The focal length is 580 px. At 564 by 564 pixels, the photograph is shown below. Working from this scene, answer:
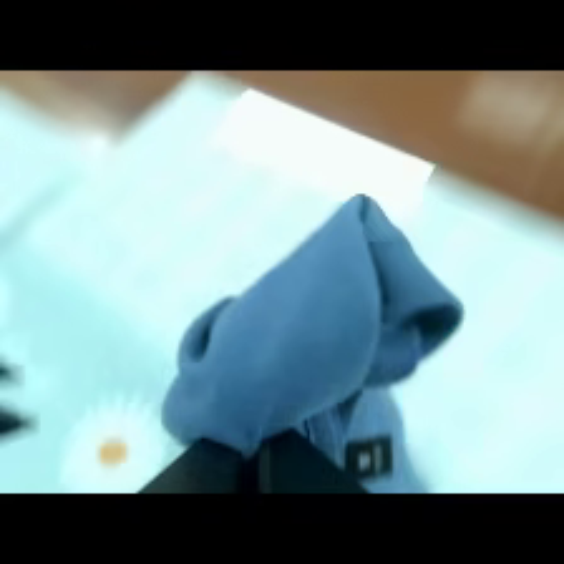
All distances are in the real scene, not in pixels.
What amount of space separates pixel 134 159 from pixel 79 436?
372 mm

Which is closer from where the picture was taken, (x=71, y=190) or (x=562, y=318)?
(x=562, y=318)

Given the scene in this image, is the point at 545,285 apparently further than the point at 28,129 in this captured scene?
No

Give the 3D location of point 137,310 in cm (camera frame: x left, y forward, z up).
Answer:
(12.6, 67.6, 0.3)

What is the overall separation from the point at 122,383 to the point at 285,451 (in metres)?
0.509

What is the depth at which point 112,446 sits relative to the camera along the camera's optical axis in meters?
0.612

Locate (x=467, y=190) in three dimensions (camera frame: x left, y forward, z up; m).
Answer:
(-0.242, 0.629, 0.134)

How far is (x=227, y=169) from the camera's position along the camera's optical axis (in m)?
0.723

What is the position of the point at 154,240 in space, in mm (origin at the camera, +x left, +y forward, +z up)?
(111, 712, 90)

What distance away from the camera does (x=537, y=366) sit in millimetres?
526

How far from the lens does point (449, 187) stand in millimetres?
639

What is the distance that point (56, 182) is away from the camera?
794 mm

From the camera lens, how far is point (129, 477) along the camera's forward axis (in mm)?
592

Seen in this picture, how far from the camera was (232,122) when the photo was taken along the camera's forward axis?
75.5 centimetres

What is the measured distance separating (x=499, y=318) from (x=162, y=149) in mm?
469

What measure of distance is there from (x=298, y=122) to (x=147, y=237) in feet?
0.784

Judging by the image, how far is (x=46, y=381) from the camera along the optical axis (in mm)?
670

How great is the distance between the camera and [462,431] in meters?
0.518

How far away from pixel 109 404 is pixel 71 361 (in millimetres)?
79

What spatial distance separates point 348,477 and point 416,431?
1.367ft
